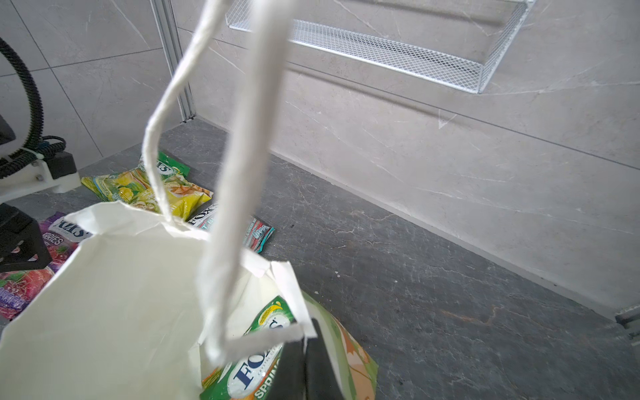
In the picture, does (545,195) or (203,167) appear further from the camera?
(203,167)

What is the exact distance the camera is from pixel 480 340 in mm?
356

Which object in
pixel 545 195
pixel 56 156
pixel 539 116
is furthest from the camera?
pixel 545 195

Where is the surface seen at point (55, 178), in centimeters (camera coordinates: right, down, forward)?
(-32.6, -2.7, 29.0)

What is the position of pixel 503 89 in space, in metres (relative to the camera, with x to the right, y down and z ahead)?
(0.309, -0.162, 0.348)

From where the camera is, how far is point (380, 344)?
0.339 meters

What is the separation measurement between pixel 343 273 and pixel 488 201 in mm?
321

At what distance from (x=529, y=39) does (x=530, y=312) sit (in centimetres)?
41.4

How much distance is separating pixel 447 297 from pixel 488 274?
0.116 m

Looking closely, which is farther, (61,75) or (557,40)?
(61,75)

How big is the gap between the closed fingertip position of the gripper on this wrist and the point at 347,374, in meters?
0.033

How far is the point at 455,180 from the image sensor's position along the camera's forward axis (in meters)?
0.454

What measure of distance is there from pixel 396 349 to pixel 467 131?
1.202 ft

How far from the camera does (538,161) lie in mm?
371

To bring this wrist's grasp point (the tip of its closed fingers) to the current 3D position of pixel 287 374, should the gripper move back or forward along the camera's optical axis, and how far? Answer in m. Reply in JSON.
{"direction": "back", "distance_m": 0.031}

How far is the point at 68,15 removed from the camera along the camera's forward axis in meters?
0.480

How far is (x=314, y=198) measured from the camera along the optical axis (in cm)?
53.7

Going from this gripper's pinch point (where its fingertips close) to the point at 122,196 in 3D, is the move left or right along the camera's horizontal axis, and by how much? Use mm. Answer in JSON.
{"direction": "left", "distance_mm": 369}

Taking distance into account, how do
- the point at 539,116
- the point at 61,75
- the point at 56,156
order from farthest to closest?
the point at 61,75, the point at 539,116, the point at 56,156

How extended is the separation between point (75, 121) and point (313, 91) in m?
0.596

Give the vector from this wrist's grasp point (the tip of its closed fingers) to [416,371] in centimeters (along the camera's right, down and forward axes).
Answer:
(16.1, 18.0, 22.6)

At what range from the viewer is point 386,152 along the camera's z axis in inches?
19.72

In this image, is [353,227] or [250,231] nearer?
[250,231]

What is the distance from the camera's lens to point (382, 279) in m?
0.411

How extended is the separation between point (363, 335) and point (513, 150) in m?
0.385

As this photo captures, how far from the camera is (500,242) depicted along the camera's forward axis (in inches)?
18.53

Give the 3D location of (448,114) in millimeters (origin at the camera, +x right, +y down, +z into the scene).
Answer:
(257, -144, 403)
